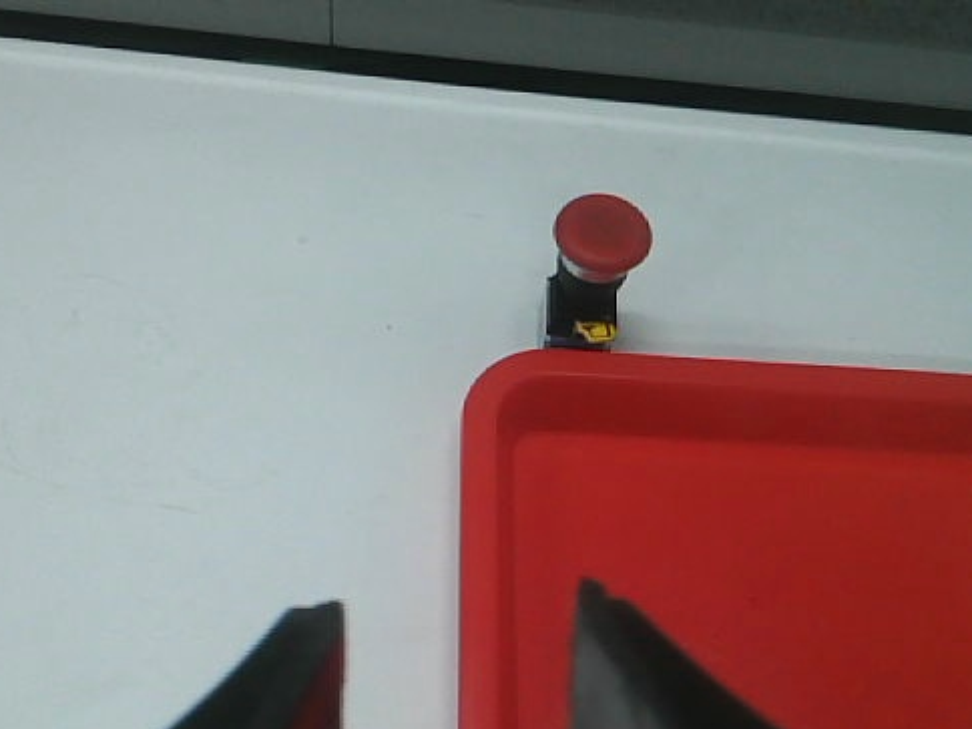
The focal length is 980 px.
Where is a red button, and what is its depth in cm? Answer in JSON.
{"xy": [603, 231], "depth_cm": 38.2}
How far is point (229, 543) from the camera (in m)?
0.38
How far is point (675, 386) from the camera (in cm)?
40.4
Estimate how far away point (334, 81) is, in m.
0.52
